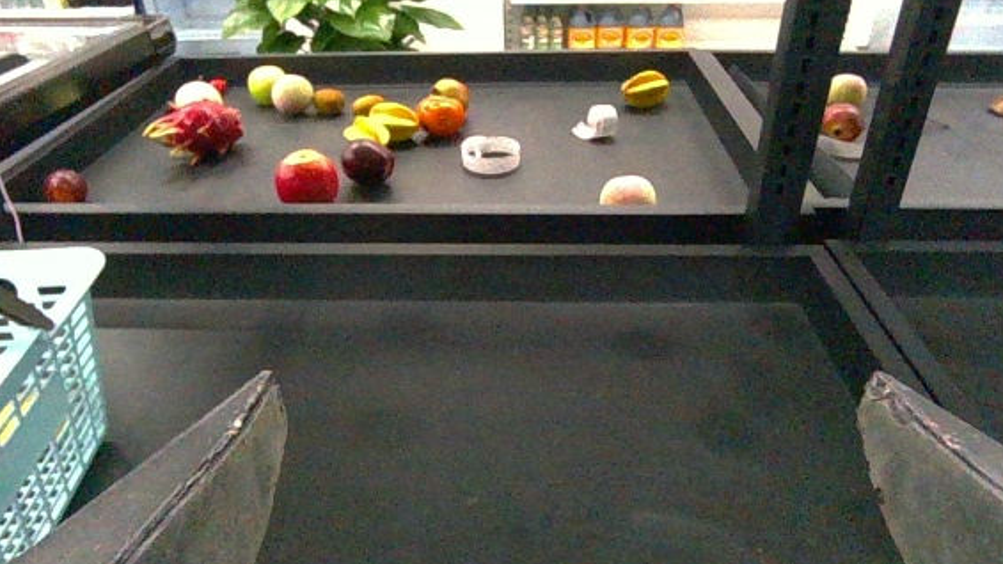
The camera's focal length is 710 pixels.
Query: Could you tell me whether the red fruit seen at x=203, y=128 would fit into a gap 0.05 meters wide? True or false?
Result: false
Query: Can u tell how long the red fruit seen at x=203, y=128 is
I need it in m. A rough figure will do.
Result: 0.15
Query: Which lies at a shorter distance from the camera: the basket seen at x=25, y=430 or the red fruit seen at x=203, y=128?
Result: basket
